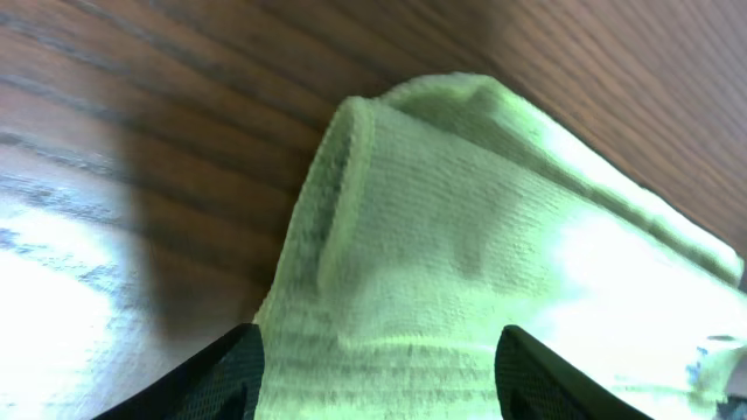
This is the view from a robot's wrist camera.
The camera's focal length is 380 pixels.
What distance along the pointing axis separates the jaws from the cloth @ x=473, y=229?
39 millimeters
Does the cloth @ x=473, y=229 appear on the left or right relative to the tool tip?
right
